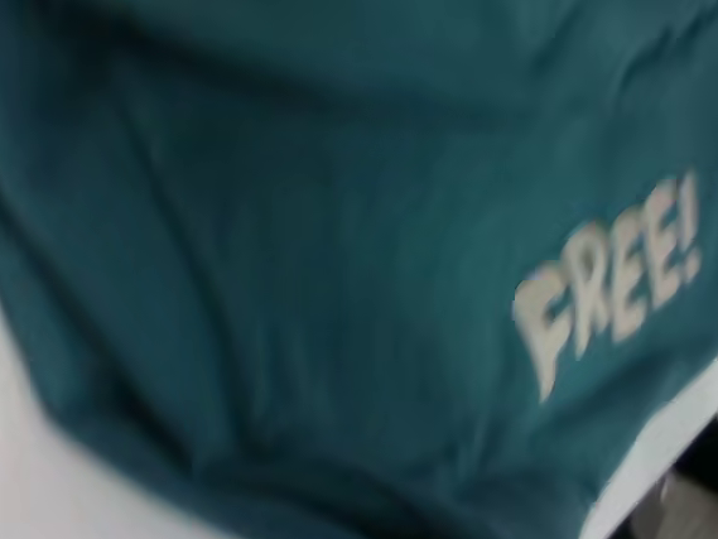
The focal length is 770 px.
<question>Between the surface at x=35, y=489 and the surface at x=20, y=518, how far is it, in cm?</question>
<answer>0.6cm</answer>
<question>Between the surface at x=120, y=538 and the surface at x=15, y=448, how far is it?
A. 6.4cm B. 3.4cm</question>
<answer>B. 3.4cm</answer>
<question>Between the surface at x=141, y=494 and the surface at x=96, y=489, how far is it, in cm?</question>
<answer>1.2cm</answer>
